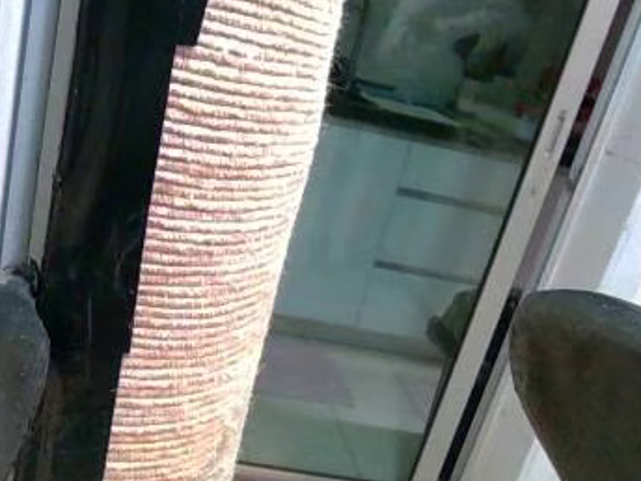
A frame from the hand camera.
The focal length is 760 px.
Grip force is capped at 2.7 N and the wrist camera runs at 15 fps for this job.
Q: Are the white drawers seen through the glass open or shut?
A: Shut
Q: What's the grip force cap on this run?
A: 2.7 N
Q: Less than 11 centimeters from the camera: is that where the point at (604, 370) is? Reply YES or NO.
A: YES.
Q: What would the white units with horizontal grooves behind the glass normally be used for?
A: They're drawers and cabinets for storing household items.
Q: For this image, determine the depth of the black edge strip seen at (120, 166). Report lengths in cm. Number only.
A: 8.5
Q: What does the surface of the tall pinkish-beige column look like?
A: It has tightly stacked, fuzzy horizontal ridges, like wound rope or ribbed fabric.
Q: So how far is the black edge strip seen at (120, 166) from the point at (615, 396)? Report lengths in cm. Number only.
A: 5.8
